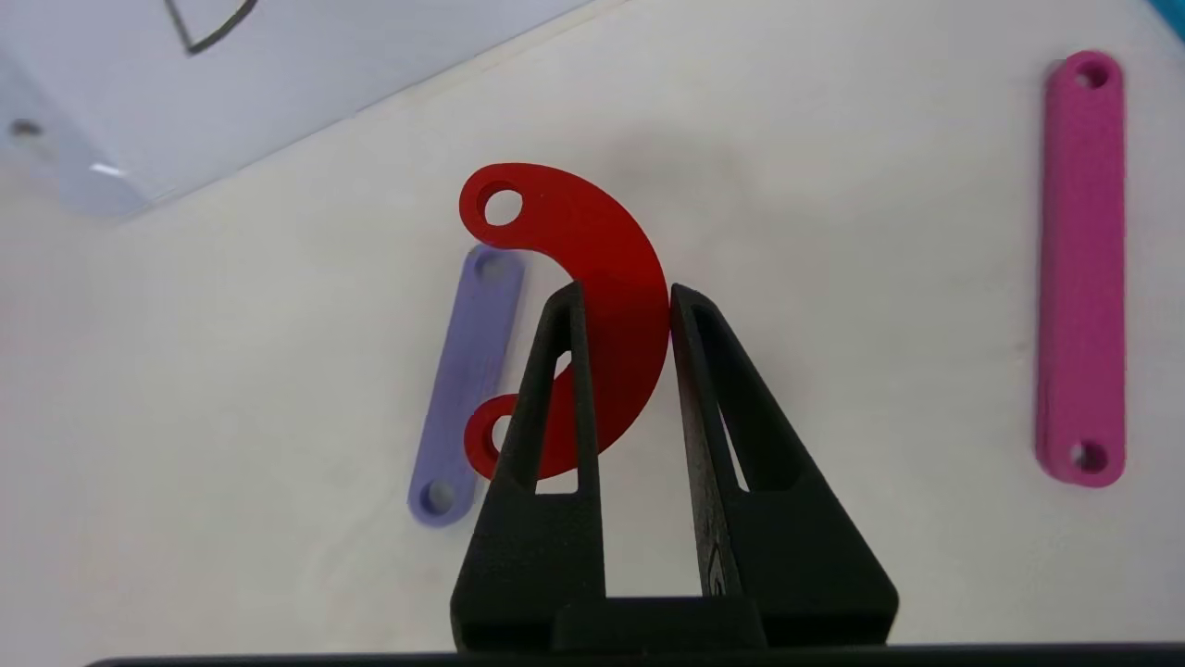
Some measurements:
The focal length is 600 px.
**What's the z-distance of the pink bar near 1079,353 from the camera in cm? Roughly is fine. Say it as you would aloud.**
sixteen centimetres

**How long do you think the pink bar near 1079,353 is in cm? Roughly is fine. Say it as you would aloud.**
thirteen centimetres

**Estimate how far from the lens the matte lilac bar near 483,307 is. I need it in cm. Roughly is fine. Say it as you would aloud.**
nineteen centimetres

